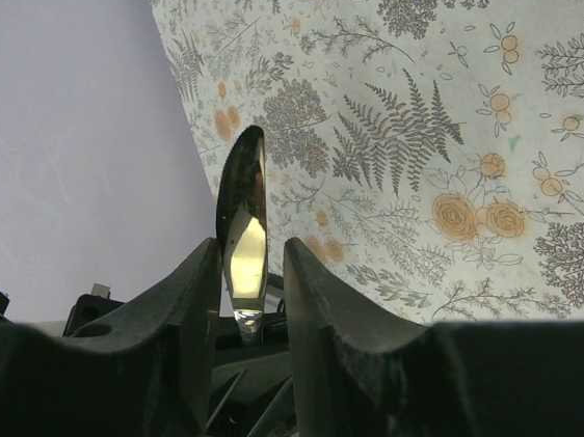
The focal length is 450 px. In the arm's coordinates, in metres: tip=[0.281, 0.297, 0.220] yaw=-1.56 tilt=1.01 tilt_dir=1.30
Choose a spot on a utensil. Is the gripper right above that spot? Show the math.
Utensil: pixel (246, 198)
Spot straight below the gripper: (252, 248)
Offset right in the image: about 0.002 m
Offset up in the image: about 0.023 m
Image right, in the arm's axes = (cos(yaw), sin(yaw)) = (cos(-1.56), sin(-1.56)) = (0.011, -1.000)
Image up, in the arm's axes = (-sin(yaw), cos(yaw)) = (1.000, 0.011)
Move = offset right * image right + offset up * image up = 0.002 * (0.011, -1.000) + 0.023 * (1.000, 0.011) = (0.023, -0.002) m
New position = tip + move = (0.281, 0.297) + (0.023, -0.002) = (0.304, 0.295) m
Length of the move = sqrt(0.023^2 + (-0.002)^2) = 0.023 m
Lined up (within 0.02 m)? 0.023 >= 0.02, so no
